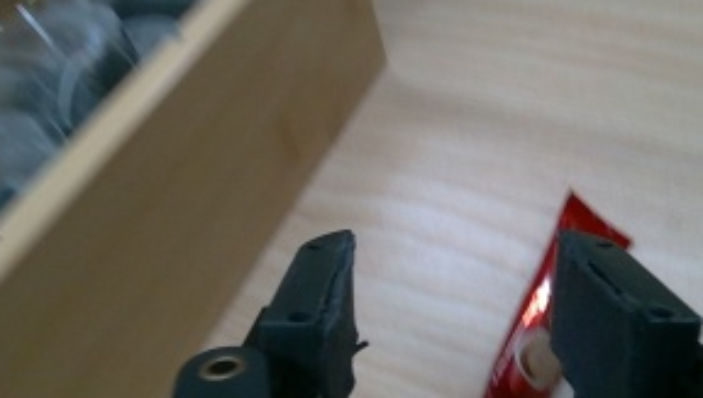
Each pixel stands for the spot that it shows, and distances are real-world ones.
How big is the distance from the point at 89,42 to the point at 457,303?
138mm

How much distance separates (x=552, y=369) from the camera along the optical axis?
136 millimetres

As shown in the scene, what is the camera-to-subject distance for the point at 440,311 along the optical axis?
6.53 inches

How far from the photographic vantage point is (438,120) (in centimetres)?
21.3

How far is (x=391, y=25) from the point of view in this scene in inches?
10.10

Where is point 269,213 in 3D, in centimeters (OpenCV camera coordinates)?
(-2.8, 0.6, 19.4)

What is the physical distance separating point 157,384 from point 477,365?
0.098 metres

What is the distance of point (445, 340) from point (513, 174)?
0.067 meters

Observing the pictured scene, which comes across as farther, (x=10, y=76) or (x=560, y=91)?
(x=560, y=91)

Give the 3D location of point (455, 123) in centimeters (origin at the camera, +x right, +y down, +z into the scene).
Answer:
(4.2, -3.0, 21.0)

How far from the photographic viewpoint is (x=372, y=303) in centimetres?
17.4

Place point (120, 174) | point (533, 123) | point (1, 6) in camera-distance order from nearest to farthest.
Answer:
point (120, 174) < point (533, 123) < point (1, 6)

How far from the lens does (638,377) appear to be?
0.219ft

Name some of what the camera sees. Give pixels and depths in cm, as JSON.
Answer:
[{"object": "red packet", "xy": [516, 391], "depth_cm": 14.0}]

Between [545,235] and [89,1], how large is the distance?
0.546ft

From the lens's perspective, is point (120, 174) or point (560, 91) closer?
point (120, 174)

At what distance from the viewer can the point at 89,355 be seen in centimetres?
14.4

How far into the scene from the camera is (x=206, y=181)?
16.5 centimetres
